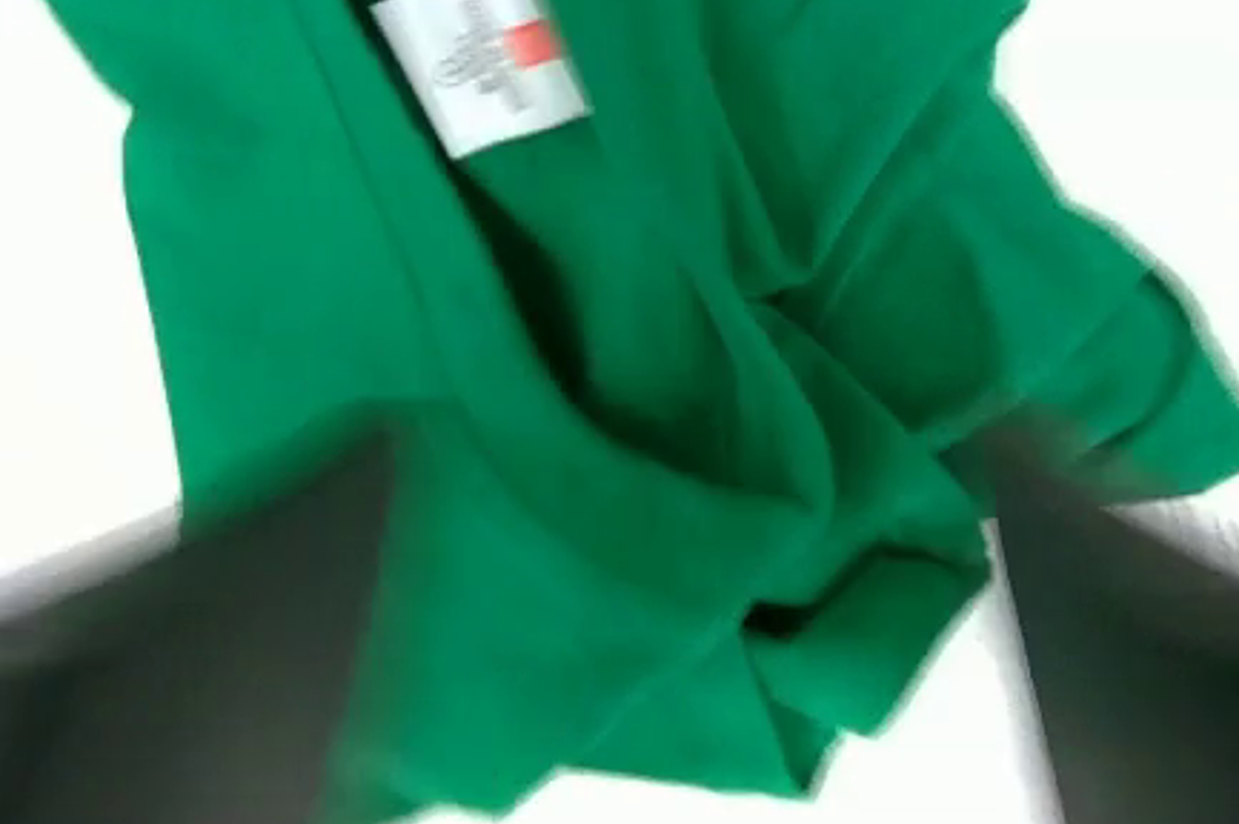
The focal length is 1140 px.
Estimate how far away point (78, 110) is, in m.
0.274
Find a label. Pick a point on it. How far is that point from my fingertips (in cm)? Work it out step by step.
Where the fingertips would meet: pixel (687, 420), depth ~ 14.9 cm
Label: pixel (479, 55), depth ~ 19.4 cm
Ahead = object depth - fingertip depth = 19.4 - 14.9 = 4.5 cm
Right of the fingertips ~ -3.7 cm
Down from the fingertips ~ -5.7 cm
Straight-line distance = sqrt(ahead**2 + right**2 + down**2) = sqrt(4.5**2 + (-3.7)**2 + (-5.7)**2) = 8.2 cm
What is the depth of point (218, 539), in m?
0.099
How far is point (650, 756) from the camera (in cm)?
23.9
